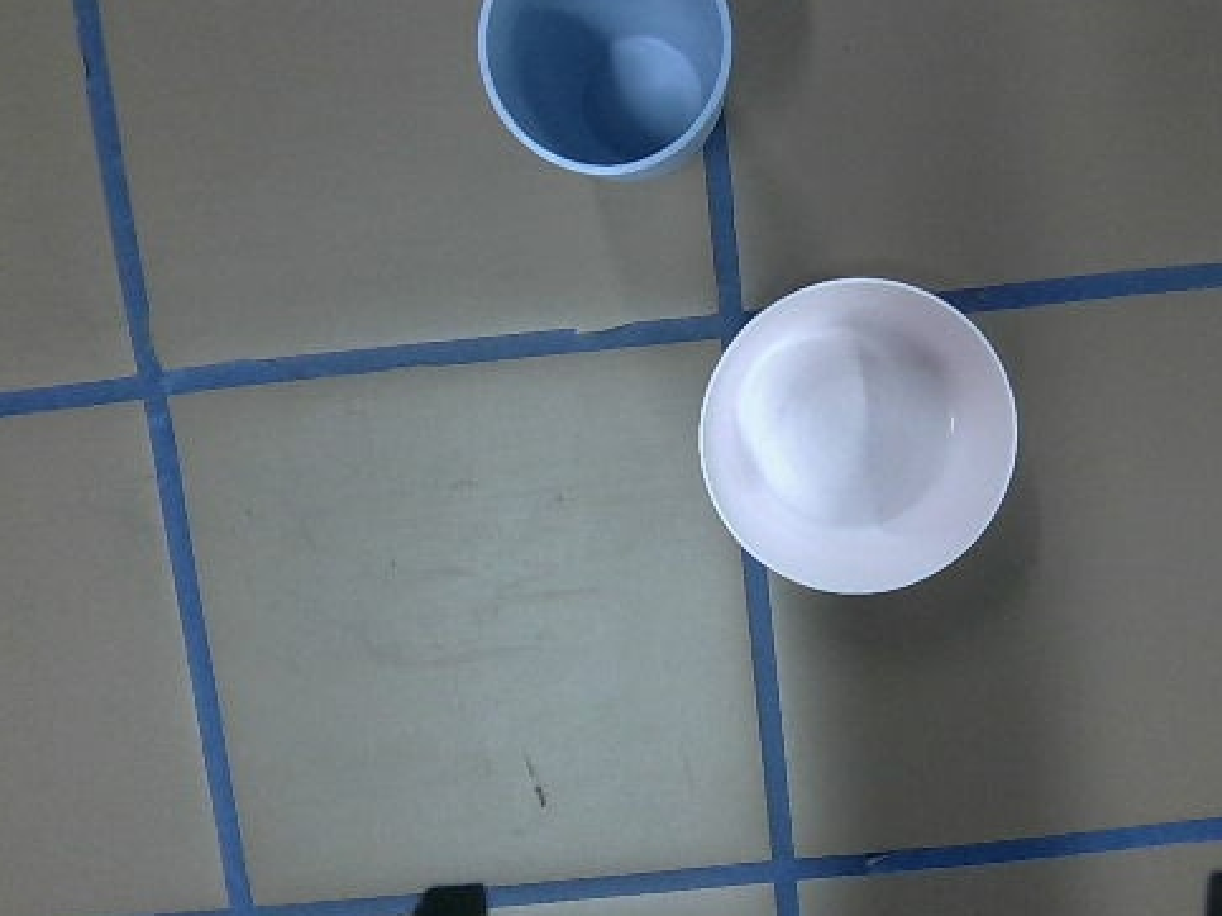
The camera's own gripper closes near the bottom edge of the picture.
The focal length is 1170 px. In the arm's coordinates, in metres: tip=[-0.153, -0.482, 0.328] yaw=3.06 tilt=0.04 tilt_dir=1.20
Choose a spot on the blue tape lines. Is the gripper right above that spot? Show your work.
Blue tape lines: pixel (170, 507)
Spot straight below the gripper: (788, 502)
Offset right in the picture ≈ -0.260 m
Offset up in the picture ≈ 0.000 m
Picture right, in the arm's axes = (cos(yaw), sin(yaw)) = (cos(3.06), sin(3.06)) = (-0.997, 0.082)
Picture up, in the arm's axes = (-sin(yaw), cos(yaw)) = (-0.082, -0.997)
Move = offset right · picture right + offset up · picture up = -0.260 · (-0.997, 0.082) + 0.000 · (-0.082, -0.997) = (0.259, -0.021) m
Goal = tip + move = (-0.153, -0.482) + (0.259, -0.021) = (0.106, -0.503) m
Length of the move = √(0.259² + (-0.021)²) = 0.260 m
Lined up (within 0.02 m)? 0.260 ≥ 0.02, so no
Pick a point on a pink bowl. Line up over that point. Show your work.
Pink bowl: pixel (856, 433)
Spot straight below the gripper: (788, 502)
Offset right in the picture ≈ 0.029 m
Offset up in the picture ≈ 0.028 m
Picture right, in the arm's axes = (cos(yaw), sin(yaw)) = (cos(3.06), sin(3.06)) = (-0.997, 0.082)
Picture up, in the arm's axes = (-sin(yaw), cos(yaw)) = (-0.082, -0.997)
Move = offset right · picture right + offset up · picture up = 0.029 · (-0.997, 0.082) + 0.028 · (-0.082, -0.997) = (-0.031, -0.026) m
Goal = tip + move = (-0.153, -0.482) + (-0.031, -0.026) = (-0.184, -0.508) m
Length of the move = √((-0.031)² + (-0.026)²) = 0.040 m
Lined up before moving (within 0.02 m)? 0.040 ≥ 0.02, so no
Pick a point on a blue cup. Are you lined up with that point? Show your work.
Blue cup: pixel (603, 41)
Spot straight below the gripper: (788, 502)
Offset right in the picture ≈ -0.071 m
Offset up in the picture ≈ 0.185 m
Picture right, in the arm's axes = (cos(yaw), sin(yaw)) = (cos(3.06), sin(3.06)) = (-0.997, 0.082)
Picture up, in the arm's axes = (-sin(yaw), cos(yaw)) = (-0.082, -0.997)
Move = offset right · picture right + offset up · picture up = -0.071 · (-0.997, 0.082) + 0.185 · (-0.082, -0.997) = (0.056, -0.190) m
Goal = tip + move = (-0.153, -0.482) + (0.056, -0.190) = (-0.097, -0.672) m
Length of the move = √(0.056² + (-0.190)²) = 0.198 m
Lined up (within 0.02 m)? 0.198 ≥ 0.02, so no
